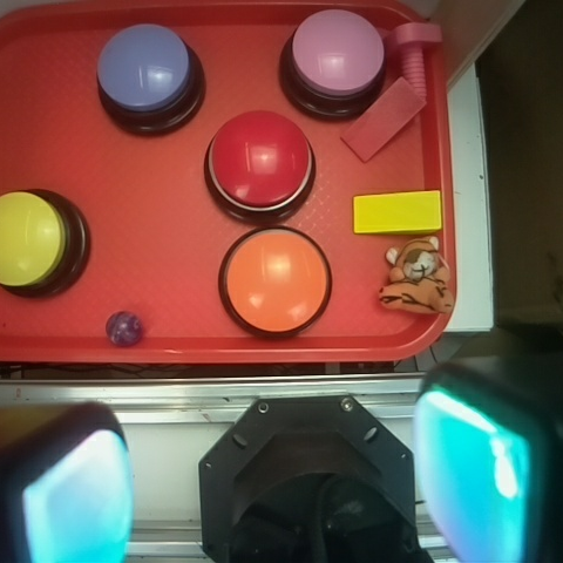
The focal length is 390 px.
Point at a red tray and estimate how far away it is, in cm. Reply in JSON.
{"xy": [24, 340], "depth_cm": 30.3}
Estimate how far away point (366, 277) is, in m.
0.318
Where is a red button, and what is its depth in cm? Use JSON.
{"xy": [260, 161], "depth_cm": 28.6}
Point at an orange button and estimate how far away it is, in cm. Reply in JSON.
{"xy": [273, 279], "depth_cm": 28.3}
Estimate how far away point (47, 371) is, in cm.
30.7
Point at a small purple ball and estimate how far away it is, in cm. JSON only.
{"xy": [124, 326], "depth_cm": 28.8}
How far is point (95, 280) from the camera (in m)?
0.309
